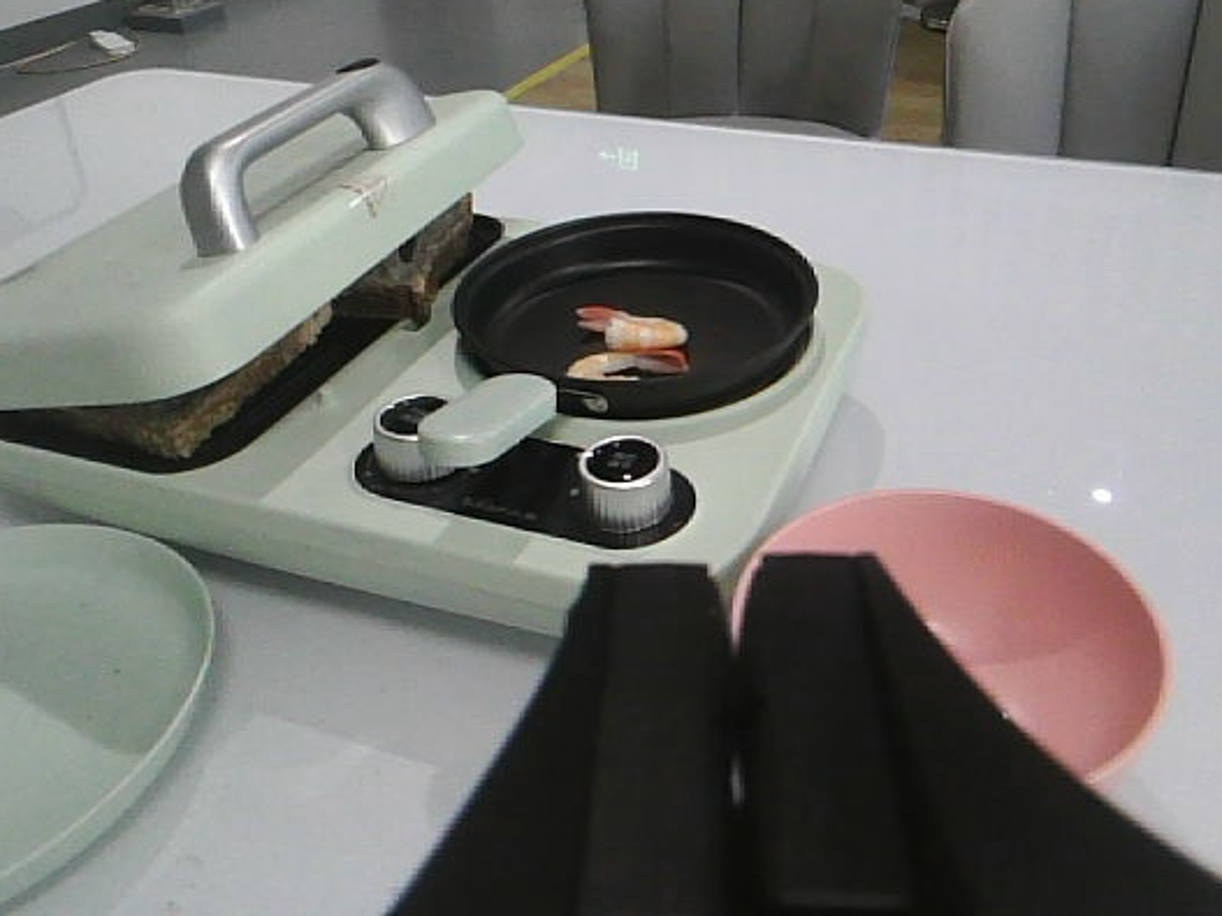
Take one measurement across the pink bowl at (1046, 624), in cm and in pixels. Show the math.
Real size ≈ 12.8 cm
Edges: (784, 528), (1166, 692)
Size in the image = √((1166 - 784)² + (692 - 528)²) = 416 px
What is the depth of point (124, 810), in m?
0.36
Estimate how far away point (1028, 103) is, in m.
1.24
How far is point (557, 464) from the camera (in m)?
0.43
